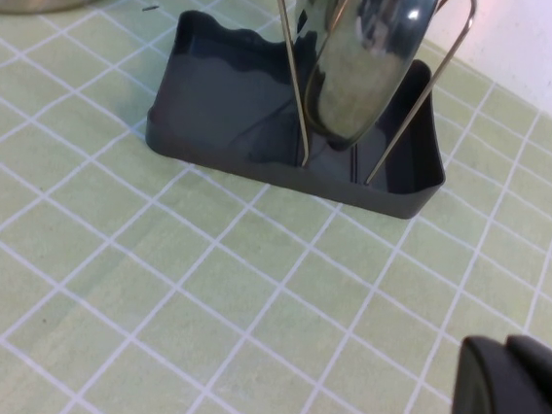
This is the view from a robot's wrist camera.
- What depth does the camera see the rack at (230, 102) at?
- 44.1 cm
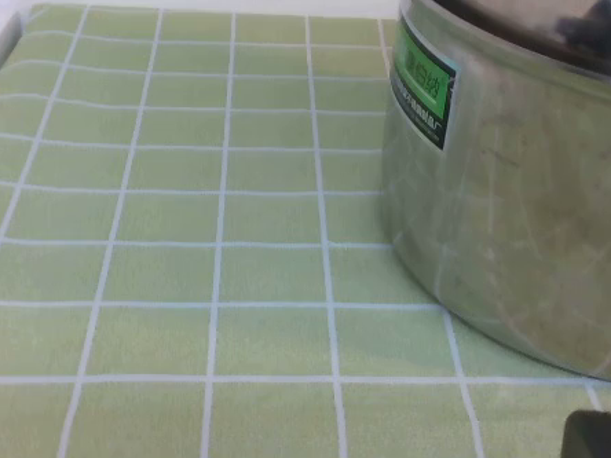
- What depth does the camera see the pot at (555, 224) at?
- 30.2 cm
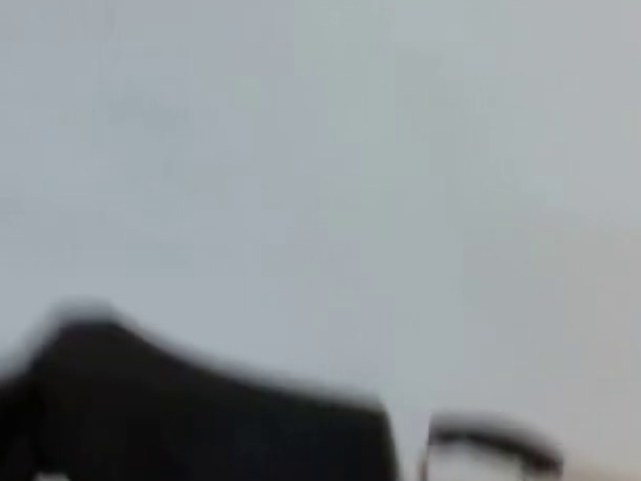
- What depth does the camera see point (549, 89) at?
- 59.7 cm
